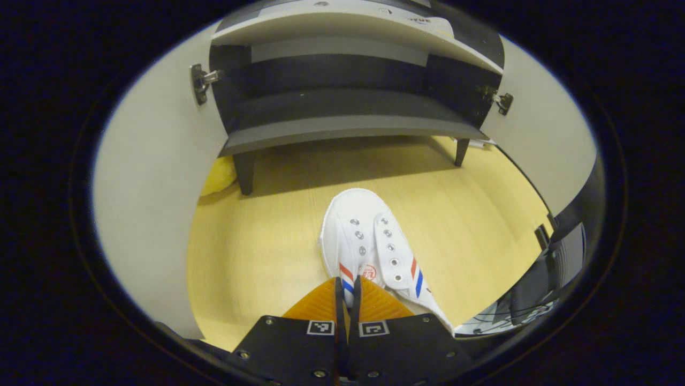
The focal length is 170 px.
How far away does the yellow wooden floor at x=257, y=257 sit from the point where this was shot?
About 0.182 m

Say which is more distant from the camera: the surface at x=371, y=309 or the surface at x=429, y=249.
The surface at x=429, y=249

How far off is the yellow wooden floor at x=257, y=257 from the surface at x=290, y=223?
About 0.069 m

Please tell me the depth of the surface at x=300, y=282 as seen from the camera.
About 0.166 m

